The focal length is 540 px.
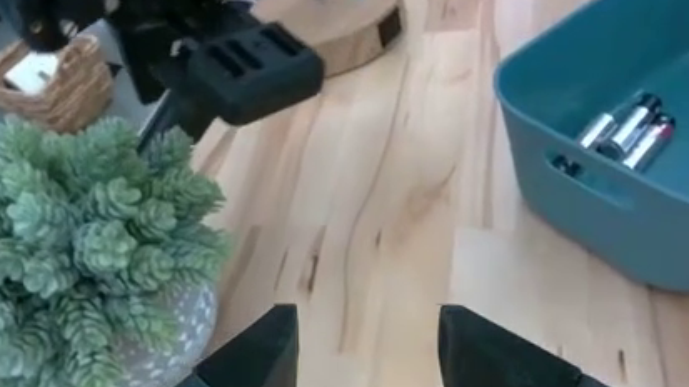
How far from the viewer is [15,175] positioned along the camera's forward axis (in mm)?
202

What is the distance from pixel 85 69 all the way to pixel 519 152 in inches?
83.33

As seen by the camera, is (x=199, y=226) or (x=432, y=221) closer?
(x=199, y=226)

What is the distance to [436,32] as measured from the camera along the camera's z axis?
466mm

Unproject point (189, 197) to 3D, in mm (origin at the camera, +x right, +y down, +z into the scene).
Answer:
(-70, 2, 240)

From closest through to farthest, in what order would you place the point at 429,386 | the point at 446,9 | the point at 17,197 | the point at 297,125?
1. the point at 17,197
2. the point at 429,386
3. the point at 297,125
4. the point at 446,9

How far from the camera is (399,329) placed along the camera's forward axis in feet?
0.914

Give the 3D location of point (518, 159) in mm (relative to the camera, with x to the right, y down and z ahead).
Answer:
(89, -17, 284)

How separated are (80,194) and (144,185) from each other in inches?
1.10

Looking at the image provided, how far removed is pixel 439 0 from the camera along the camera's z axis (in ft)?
1.643

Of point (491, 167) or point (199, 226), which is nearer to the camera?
point (199, 226)

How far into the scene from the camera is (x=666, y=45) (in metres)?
0.356

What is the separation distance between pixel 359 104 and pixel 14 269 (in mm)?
279

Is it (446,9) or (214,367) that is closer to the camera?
(214,367)

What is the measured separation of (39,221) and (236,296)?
0.140 meters

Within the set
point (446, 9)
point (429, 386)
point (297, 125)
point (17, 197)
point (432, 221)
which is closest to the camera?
point (17, 197)

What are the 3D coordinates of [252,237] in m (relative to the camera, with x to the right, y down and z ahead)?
(-0.059, 0.029, 0.345)

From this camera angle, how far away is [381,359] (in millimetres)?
268

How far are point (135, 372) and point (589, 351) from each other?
0.697ft

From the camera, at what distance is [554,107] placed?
323 mm

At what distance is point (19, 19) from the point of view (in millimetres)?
198

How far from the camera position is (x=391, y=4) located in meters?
0.452

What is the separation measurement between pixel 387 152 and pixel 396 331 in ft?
0.456
